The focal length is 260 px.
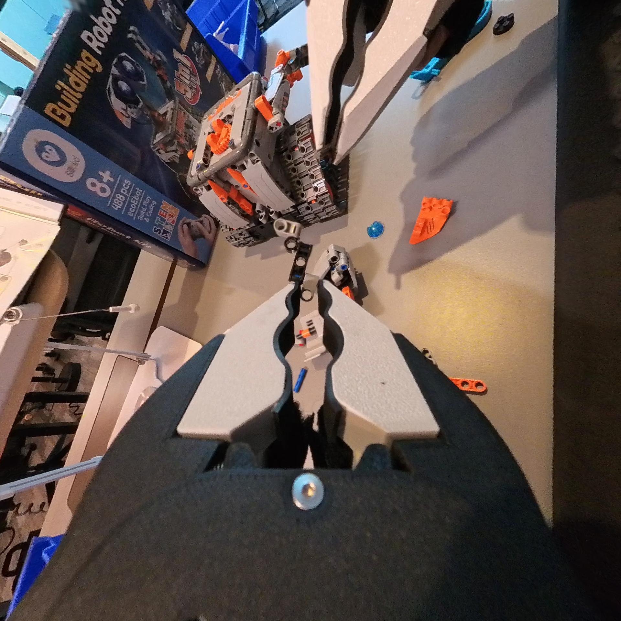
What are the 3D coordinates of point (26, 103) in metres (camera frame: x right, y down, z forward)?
(-0.262, -0.191, 0.241)

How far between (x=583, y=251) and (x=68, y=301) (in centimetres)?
159.6

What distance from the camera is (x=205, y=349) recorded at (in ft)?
0.29

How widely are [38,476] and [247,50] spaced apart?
2.216ft

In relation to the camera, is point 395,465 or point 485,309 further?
point 485,309

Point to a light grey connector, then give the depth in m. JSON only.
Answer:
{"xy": [287, 227], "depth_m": 0.142}

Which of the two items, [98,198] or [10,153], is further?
[98,198]

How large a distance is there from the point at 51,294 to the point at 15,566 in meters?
2.57

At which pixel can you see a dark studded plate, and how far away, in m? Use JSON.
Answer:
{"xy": [309, 165], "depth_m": 0.246}

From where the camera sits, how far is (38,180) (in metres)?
0.25

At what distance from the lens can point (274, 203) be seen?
25.9 cm

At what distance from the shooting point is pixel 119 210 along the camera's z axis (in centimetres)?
30.6

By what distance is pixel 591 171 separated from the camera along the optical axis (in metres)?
0.16

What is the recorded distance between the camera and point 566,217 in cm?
16.4

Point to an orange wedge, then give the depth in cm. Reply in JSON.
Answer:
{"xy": [430, 218], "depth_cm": 22.6}

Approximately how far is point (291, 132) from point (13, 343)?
0.31 meters

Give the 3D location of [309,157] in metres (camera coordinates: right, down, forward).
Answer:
(-0.001, -0.143, 0.242)

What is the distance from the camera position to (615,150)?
0.15m

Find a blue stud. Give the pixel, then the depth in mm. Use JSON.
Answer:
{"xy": [375, 230], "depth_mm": 250}

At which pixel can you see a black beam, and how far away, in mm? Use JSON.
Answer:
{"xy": [299, 260], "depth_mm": 150}

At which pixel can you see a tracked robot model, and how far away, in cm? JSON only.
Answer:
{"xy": [255, 161], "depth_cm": 22.7}

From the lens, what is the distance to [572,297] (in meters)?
0.15

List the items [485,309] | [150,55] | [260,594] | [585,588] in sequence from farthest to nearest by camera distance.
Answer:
[150,55], [485,309], [585,588], [260,594]
